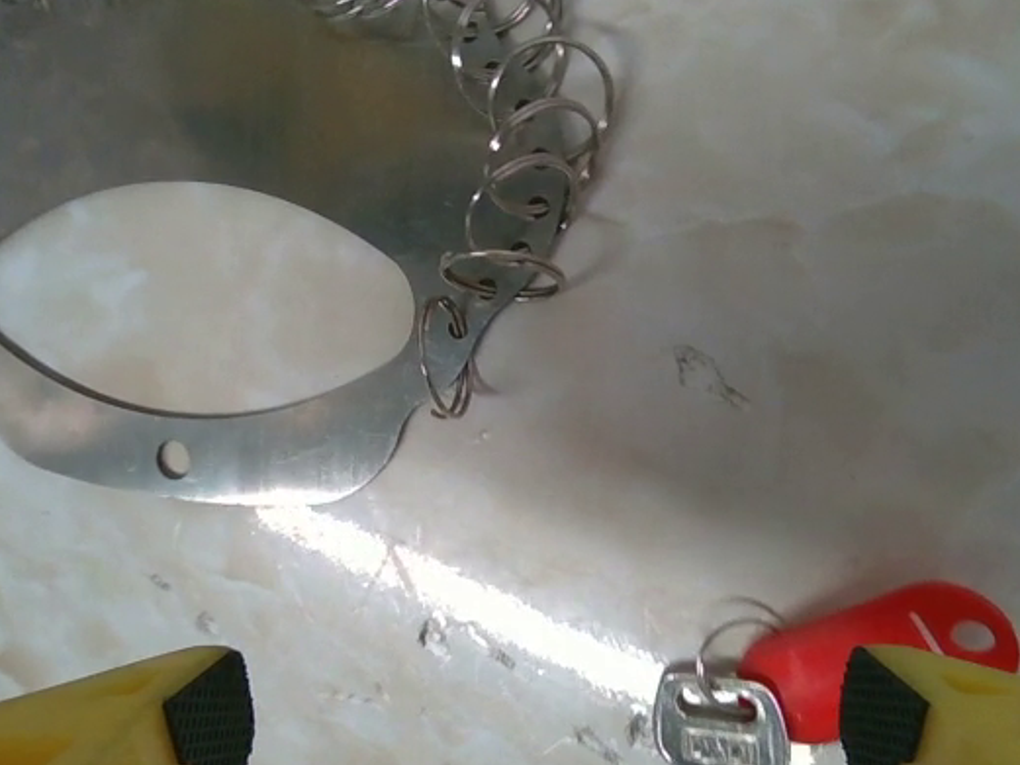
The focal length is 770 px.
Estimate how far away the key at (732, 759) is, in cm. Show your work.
True size: about 2.3 cm
Edges: (666, 759), (788, 759)
Size in pixels = 788 - 666 = 122 px
Depth = focal length * true size / size in pixels = 770 * 2.3 / 122 = 14.5 cm
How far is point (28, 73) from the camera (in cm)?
17.6
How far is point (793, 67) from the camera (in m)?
0.134
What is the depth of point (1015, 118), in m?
0.126
